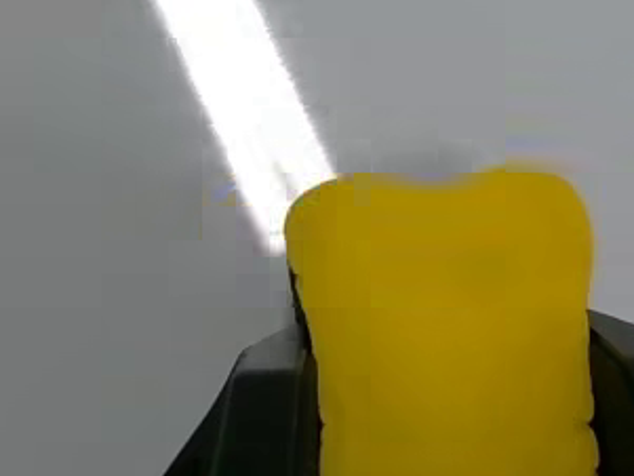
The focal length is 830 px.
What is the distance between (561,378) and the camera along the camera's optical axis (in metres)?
0.080

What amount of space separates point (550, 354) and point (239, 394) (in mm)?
31

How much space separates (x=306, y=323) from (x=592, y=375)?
0.097 feet

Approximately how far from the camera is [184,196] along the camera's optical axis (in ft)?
0.390

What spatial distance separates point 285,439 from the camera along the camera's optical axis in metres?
0.071

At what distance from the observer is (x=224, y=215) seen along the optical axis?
11.9cm

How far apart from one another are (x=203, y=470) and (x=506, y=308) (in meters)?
0.034

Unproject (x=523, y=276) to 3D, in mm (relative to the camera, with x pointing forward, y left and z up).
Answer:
(85, -22, -4)

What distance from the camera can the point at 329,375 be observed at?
0.264 feet

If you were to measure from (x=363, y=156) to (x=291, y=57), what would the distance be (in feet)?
0.061

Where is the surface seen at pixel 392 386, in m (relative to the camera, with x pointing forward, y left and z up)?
(0.079, -0.007, -0.014)

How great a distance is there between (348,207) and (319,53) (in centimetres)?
4.3

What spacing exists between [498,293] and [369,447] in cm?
2.1

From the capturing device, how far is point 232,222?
0.389 feet

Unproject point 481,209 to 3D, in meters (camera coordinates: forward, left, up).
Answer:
(0.090, -0.018, 0.003)

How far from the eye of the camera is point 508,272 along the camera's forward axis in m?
0.086

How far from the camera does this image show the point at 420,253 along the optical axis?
87 millimetres

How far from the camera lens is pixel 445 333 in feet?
0.268
